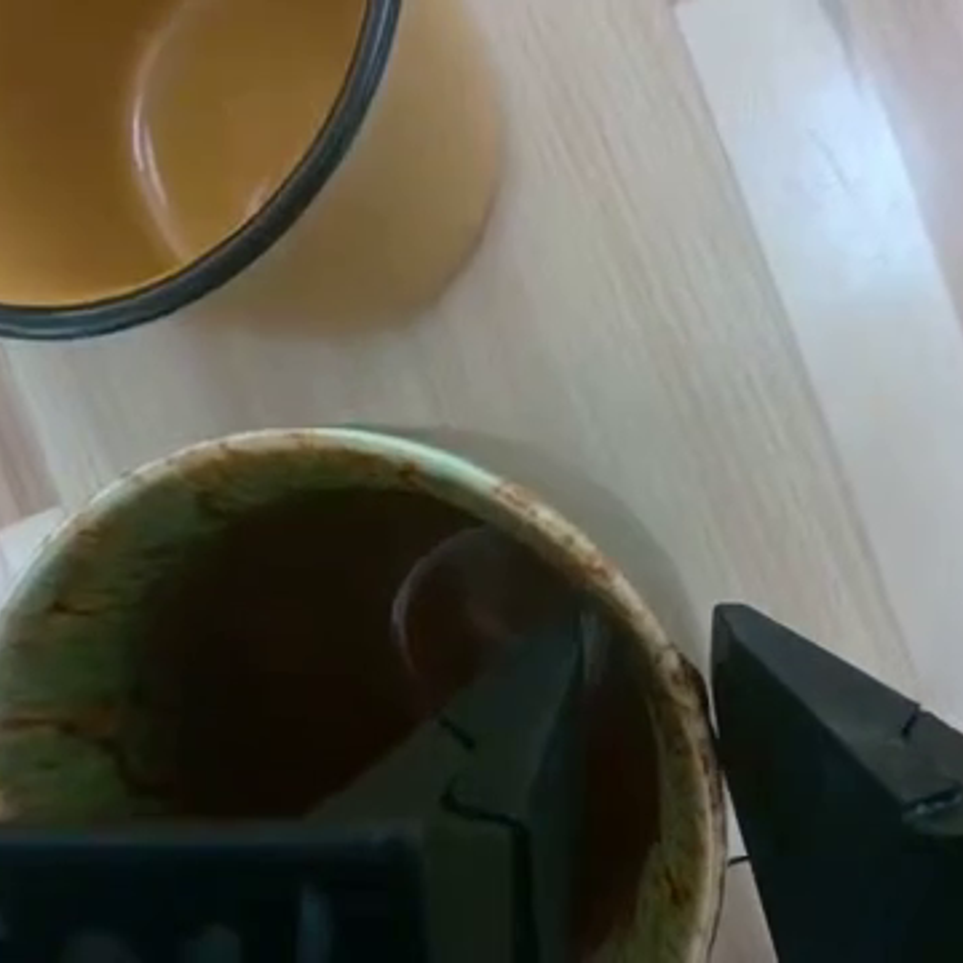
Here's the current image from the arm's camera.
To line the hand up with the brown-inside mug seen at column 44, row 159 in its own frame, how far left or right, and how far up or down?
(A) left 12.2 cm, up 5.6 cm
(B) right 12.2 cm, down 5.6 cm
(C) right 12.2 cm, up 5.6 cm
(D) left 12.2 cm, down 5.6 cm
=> (A)
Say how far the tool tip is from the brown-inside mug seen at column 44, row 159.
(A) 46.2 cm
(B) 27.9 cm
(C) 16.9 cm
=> (C)
